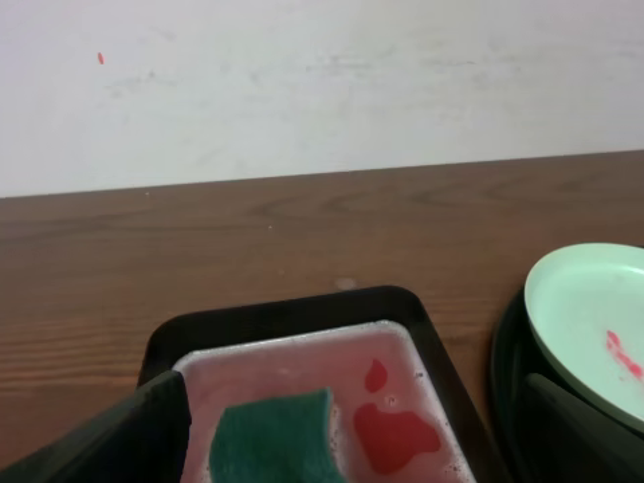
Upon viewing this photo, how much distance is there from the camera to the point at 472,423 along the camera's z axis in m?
0.241

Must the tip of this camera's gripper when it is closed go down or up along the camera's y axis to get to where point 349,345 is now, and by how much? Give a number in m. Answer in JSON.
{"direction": "down", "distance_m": 0.044}

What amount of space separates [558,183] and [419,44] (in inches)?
10.13

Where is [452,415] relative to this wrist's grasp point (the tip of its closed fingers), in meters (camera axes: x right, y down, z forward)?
(0.076, 0.074, 0.171)

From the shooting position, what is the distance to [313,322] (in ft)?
1.092

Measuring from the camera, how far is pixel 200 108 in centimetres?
53.5

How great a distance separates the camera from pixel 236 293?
39.2 cm

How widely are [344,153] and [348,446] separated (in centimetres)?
41.0

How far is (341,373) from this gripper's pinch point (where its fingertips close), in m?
0.218

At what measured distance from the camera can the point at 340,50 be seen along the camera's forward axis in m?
0.522

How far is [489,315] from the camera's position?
0.353 m

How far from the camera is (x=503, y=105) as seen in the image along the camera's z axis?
1.931ft

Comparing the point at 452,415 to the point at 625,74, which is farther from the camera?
the point at 625,74

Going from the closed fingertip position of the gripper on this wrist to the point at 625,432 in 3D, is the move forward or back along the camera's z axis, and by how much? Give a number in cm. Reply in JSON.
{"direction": "back", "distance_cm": 3.0}

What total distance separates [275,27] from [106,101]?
8.35 inches

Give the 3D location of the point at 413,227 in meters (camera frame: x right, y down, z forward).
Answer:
(0.102, -0.015, 0.475)

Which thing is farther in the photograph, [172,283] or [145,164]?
[145,164]

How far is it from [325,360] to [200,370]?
8.9cm

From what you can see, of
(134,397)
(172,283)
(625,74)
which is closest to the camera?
(134,397)

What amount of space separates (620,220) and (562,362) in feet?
0.962

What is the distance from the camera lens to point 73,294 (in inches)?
15.86

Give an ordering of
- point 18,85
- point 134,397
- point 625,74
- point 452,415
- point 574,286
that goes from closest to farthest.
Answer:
point 134,397 < point 452,415 < point 574,286 < point 18,85 < point 625,74

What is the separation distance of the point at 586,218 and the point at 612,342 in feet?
0.722

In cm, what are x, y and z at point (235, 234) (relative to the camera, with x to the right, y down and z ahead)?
(-9.2, -0.8, 47.8)

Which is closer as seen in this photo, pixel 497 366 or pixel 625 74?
pixel 497 366

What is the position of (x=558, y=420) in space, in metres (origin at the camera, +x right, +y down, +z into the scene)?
(0.042, 0.032, 0.074)

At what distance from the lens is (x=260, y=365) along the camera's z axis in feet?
1.035
